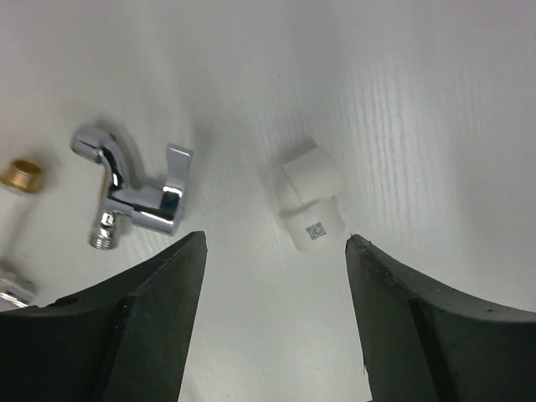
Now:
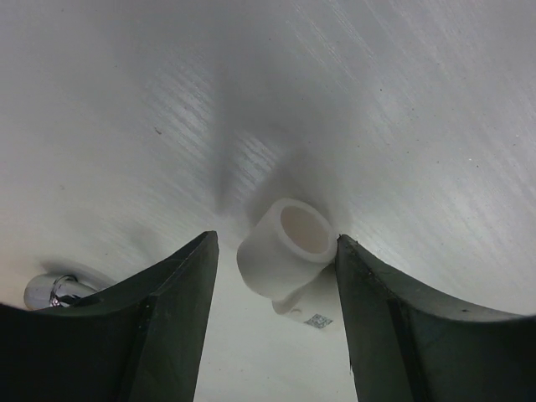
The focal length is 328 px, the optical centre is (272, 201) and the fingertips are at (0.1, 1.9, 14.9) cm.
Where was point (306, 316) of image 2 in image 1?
[311, 221]
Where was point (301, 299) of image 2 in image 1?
[316, 205]
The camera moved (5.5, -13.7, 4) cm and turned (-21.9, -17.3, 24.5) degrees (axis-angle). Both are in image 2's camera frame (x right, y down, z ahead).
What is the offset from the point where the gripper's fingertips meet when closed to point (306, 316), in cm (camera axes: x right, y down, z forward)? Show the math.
Same point in image 1: (311, 221)
Lens distortion: small
Corrected for the turn = (311, 221) rotated by (21.9, 17.3, -24.5) degrees = (399, 46)
Disparity in y = 46 - 316 = -270 px
Pixels from centre = 46 - 201 = -155 px
Depth = (focal length * move down - pixels from centre * move ahead) / disparity = (328 * (-13.7) - (-155) * 4) / (-270) = (-4493.6 - (-620)) / (-270) = -3873.6 / (-270) = 14.3 cm
Right of the camera = (x - centre x) * depth / focal length = (306 - 272) * 14.3 / 328 = 1.5 cm
Down from the camera = (y - centre y) * depth / focal length = (316 - 201) * 14.3 / 328 = 5.0 cm
From the fingertips = (right, down, depth) - fingertips = (1.5, 5.0, 14.3) - (0.1, 1.9, 14.9) = (1.4, 3.1, -0.6) cm
Between the fingers? maybe
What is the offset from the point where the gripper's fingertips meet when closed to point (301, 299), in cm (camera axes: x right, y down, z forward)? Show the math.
Same point in image 1: (316, 205)
Lens distortion: small
Corrected for the turn = (316, 205) rotated by (21.9, 17.3, -24.5) degrees = (399, 24)
Disparity in y = 24 - 299 = -275 px
Pixels from centre = 24 - 201 = -177 px
Depth = (focal length * move down - pixels from centre * move ahead) / disparity = (328 * (-13.7) - (-177) * 4) / (-275) = (-4493.6 - (-708)) / (-275) = -3785.6 / (-275) = 13.8 cm
Right of the camera = (x - centre x) * depth / focal length = (301 - 272) * 13.8 / 328 = 1.2 cm
Down from the camera = (y - centre y) * depth / focal length = (299 - 201) * 13.8 / 328 = 4.1 cm
From the fingertips = (right, down, depth) - fingertips = (1.2, 4.1, 13.8) - (0.1, 1.9, 14.9) = (1.1, 2.2, -1.1) cm
Between the fingers? yes
